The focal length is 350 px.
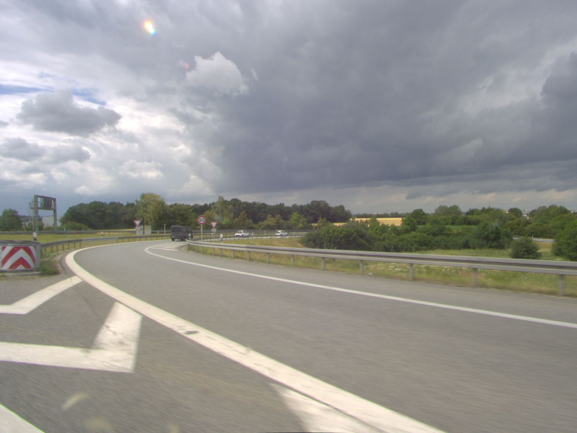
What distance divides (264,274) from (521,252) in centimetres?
7659

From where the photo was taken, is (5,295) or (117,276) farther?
(117,276)

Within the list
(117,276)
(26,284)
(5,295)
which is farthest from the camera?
(117,276)

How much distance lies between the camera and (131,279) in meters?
10.6

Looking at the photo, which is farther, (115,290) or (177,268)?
(177,268)

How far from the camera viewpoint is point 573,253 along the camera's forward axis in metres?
71.3

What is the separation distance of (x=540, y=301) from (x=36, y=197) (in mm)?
83698

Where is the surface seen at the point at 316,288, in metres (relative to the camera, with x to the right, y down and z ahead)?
(0.74, 1.82, 9.33)

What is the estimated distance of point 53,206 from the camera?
8036cm

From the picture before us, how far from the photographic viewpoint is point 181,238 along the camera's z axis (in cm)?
5516

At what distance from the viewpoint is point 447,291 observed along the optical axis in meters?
8.74

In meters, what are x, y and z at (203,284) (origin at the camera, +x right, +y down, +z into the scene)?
(-2.36, 1.82, 9.90)

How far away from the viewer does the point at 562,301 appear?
7.50 meters

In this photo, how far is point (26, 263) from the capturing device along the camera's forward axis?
1137 cm

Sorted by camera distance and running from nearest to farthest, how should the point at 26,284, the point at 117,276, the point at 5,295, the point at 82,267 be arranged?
the point at 5,295 → the point at 26,284 → the point at 117,276 → the point at 82,267

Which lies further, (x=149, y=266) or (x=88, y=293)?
(x=149, y=266)

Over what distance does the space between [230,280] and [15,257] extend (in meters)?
6.70

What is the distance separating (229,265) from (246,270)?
2600mm

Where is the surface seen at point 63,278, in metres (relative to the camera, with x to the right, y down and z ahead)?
(-6.63, 1.77, 10.67)

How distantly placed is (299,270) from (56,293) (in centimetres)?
790

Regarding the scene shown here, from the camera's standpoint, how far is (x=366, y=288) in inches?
360

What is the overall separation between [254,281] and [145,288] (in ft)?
9.71

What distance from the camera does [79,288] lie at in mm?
8922
